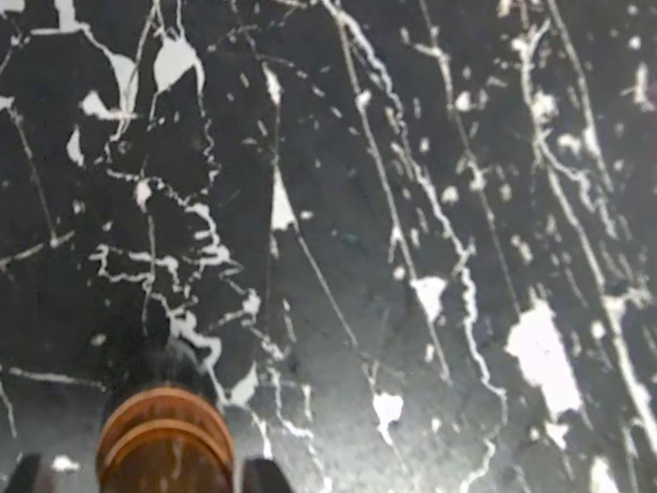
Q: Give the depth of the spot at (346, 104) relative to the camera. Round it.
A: 13 centimeters
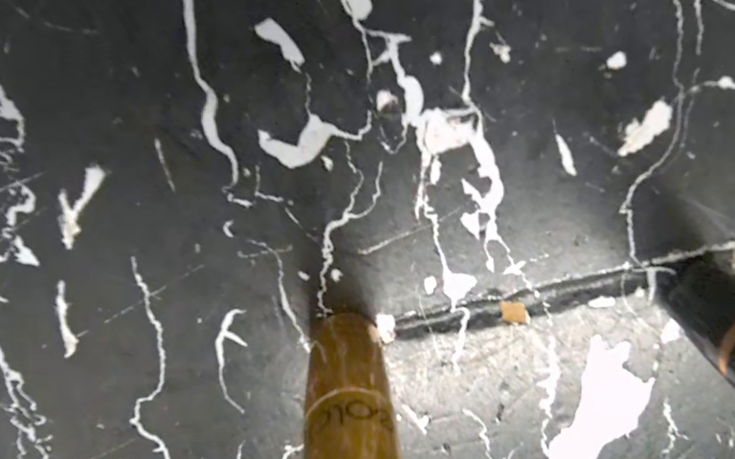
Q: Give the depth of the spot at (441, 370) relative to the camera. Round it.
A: 17 centimeters
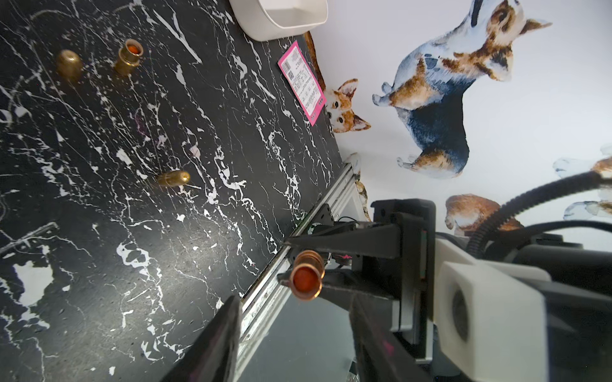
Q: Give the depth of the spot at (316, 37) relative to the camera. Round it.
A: 61 centimeters
